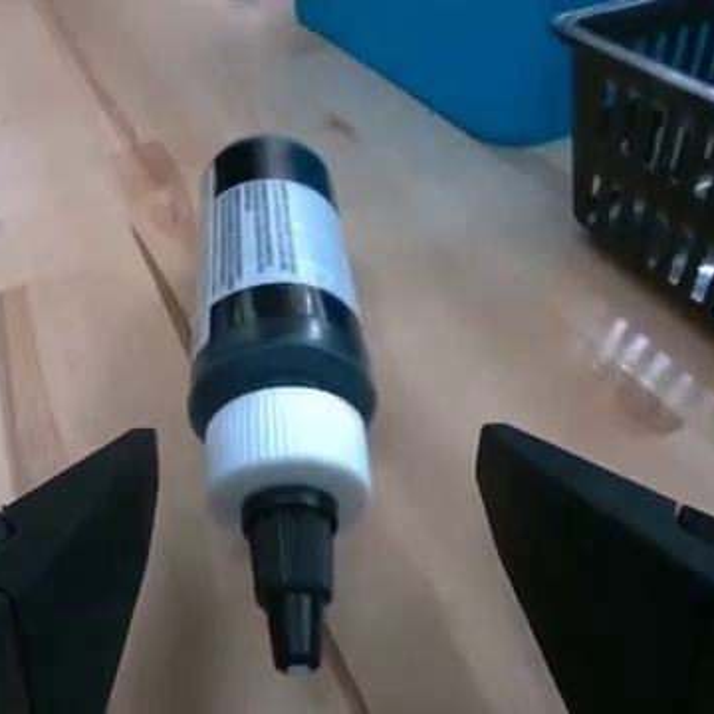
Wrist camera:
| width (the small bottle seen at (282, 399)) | 3.2 centimeters. |
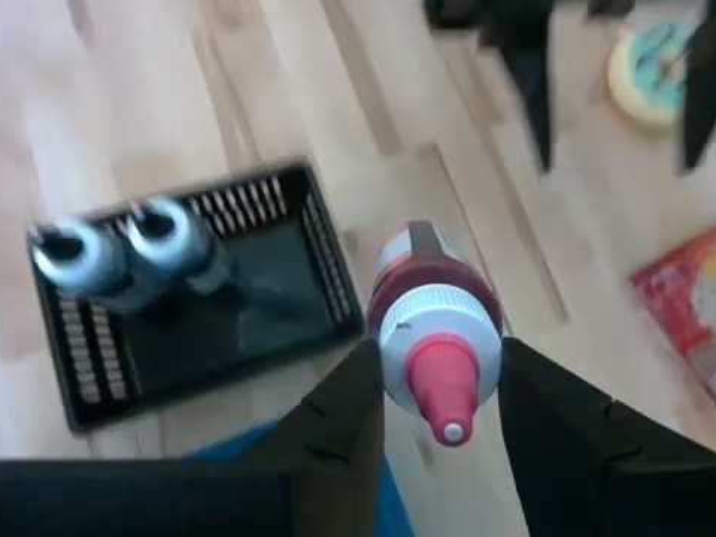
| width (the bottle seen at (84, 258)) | 3.2 centimeters. |
